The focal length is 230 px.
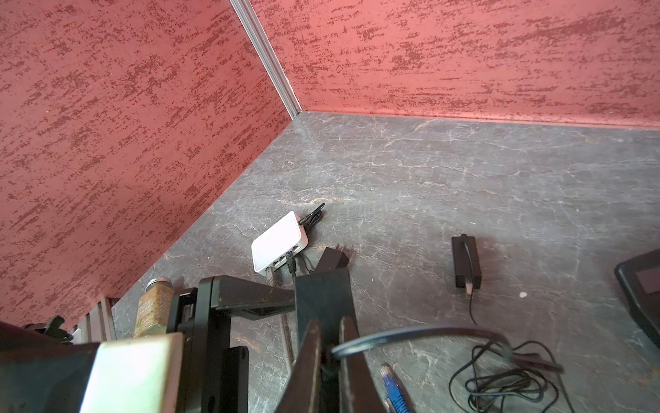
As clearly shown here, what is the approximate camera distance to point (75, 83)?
18.11 inches

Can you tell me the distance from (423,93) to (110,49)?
667 mm

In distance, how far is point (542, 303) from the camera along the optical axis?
0.248m

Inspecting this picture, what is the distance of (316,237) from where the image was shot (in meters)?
0.425

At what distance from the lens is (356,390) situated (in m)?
0.061

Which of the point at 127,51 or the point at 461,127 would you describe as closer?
the point at 461,127

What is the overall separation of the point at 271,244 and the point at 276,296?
0.879 ft

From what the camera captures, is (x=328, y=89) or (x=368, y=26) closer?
(x=368, y=26)

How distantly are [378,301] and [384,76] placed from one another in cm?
45.5

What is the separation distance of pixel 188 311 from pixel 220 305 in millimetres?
25

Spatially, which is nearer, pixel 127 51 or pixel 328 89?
pixel 127 51

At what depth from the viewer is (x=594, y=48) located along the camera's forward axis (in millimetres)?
307

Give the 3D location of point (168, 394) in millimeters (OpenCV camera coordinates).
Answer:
(-55, 64, 81)

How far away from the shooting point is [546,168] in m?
0.334

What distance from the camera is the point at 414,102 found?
53.2cm

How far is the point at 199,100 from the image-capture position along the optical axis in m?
0.621

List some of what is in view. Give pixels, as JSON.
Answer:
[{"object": "dark cable", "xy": [411, 334]}]

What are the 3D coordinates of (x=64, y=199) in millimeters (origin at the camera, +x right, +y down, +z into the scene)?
(-550, -1, 487)
